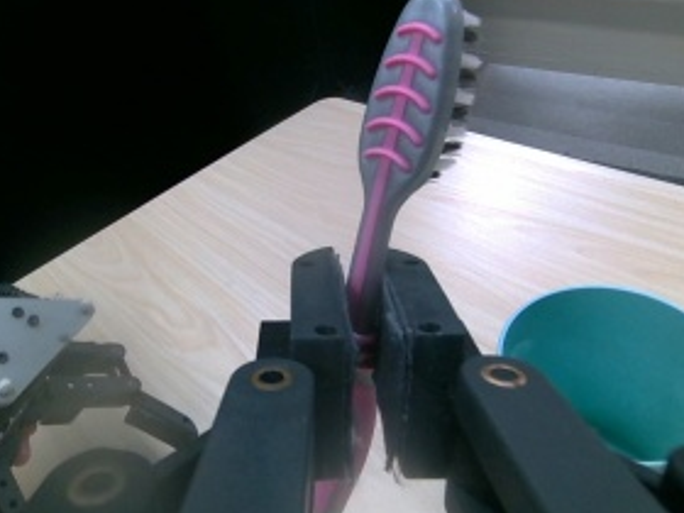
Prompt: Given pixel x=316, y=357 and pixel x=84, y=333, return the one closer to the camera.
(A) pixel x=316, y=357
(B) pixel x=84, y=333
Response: A

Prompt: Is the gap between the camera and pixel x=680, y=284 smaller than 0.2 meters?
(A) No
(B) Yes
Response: A

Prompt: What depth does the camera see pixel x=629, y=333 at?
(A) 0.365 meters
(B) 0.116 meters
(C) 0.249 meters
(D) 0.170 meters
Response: C

